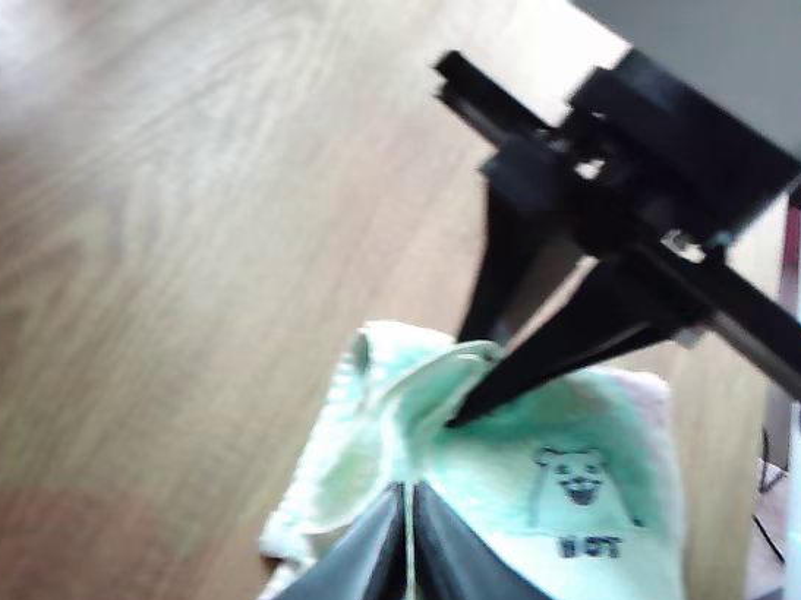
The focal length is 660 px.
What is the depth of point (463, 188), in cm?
32.2
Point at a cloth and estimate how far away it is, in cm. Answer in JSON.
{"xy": [563, 479], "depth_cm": 21.4}
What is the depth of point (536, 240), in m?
0.20
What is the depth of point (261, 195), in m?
0.29
